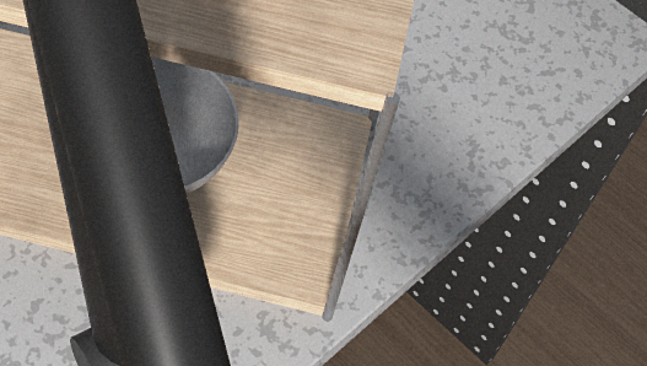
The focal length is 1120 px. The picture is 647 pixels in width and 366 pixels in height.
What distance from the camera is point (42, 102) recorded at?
1.107 m

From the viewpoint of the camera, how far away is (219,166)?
1026 mm

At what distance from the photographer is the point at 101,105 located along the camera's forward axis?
1.615ft

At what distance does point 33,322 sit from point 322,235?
0.918 feet

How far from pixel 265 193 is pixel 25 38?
12.09 inches

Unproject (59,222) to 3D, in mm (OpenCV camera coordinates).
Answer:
(-247, 37, 1036)

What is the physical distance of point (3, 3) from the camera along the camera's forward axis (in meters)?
0.762

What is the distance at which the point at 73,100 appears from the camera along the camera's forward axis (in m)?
0.496

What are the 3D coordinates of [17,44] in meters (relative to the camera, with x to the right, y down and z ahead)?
(-0.316, -0.143, 1.143)

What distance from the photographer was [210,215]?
106.2cm

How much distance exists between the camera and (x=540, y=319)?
206.6 cm

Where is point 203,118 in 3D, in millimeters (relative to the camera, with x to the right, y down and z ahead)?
(-119, -64, 1101)

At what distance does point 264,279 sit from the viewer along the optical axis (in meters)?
1.032

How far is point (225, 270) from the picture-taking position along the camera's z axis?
3.385 ft

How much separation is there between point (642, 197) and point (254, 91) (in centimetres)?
130.3
